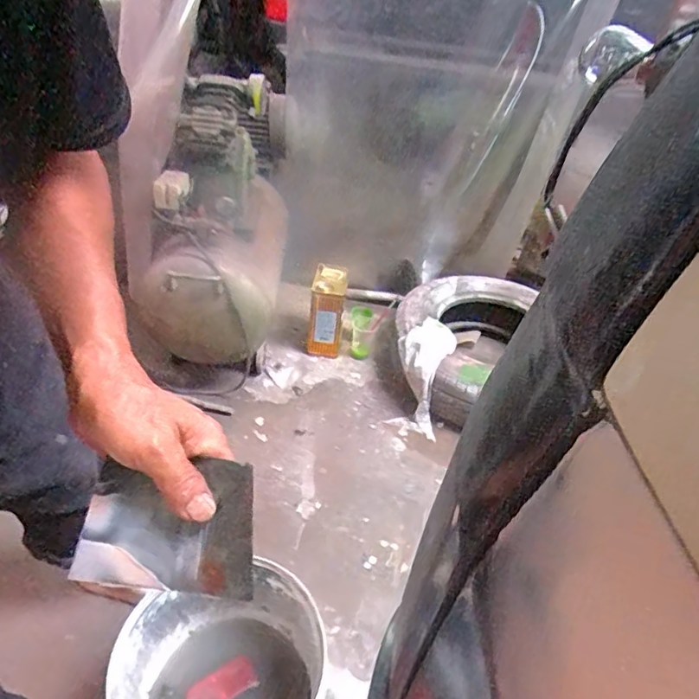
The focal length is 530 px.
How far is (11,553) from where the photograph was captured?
1.074 m

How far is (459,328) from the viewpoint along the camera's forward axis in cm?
186.5

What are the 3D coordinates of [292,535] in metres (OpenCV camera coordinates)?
(-0.130, 0.427, 1.204)

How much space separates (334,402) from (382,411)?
0.477 ft

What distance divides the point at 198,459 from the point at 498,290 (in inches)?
61.40

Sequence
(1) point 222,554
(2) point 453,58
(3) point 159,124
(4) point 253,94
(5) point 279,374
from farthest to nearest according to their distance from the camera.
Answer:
(2) point 453,58
(5) point 279,374
(4) point 253,94
(3) point 159,124
(1) point 222,554

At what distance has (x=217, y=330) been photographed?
4.476 feet

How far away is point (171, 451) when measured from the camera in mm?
333

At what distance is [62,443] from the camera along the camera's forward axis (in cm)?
70.6

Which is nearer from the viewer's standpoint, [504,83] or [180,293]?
[180,293]

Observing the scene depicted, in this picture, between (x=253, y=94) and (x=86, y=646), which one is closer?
(x=86, y=646)

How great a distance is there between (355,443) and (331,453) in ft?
0.242

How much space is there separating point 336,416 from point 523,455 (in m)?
1.353

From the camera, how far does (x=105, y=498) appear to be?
35.7 cm

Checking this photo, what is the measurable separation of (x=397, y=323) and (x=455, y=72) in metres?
0.936

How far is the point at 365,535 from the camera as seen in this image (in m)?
1.233

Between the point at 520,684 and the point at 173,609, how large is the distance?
32.23 inches

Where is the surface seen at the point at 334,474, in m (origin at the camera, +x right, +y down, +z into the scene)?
(-0.040, 0.328, 1.379)

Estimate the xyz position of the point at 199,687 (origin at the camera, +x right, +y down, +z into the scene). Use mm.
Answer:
(-247, 555, 864)

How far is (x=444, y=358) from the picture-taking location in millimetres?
1462

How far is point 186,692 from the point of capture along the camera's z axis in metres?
0.854

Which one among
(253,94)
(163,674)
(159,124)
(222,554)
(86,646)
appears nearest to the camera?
(222,554)

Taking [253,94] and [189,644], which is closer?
[189,644]
